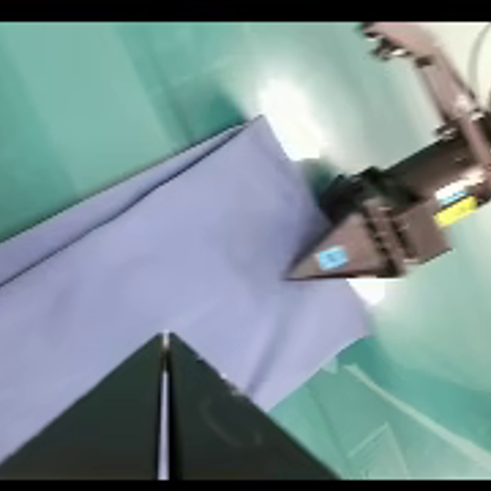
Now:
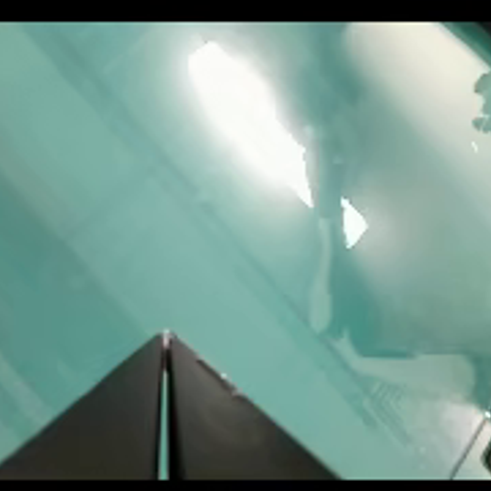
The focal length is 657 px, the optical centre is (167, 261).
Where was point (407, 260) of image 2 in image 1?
out of view
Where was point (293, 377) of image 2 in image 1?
[417, 390]
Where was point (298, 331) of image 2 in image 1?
[429, 351]
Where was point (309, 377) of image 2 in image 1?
[429, 394]
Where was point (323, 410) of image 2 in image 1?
[435, 427]
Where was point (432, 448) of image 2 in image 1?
out of view
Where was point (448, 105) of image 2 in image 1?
out of view
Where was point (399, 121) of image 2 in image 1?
out of view
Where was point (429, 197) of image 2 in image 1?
out of view
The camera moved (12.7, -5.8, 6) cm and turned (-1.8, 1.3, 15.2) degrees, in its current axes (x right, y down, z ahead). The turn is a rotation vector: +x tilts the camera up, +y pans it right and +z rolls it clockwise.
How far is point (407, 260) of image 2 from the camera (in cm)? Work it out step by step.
Match in image 1: out of view, so can't triangulate
Estimated depth: about 61.0 cm
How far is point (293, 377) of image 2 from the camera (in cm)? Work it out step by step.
Match in image 1: (417, 390)
Lens distortion: small
Without the rotation = (417, 390) rotated by (1.8, -1.3, -15.2) degrees = (421, 301)
Parallax in x = 421 - 293 = 128 px
Pixels from centre = 421 - 167 = 254 px
Depth = (focal length * move right - pixels from centre * move ahead) / parallax = (657 * 12.7 - 254 * 6) / 128 = (8343.9 - 1524) / 128 = 6819.9 / 128 = 53.3 cm
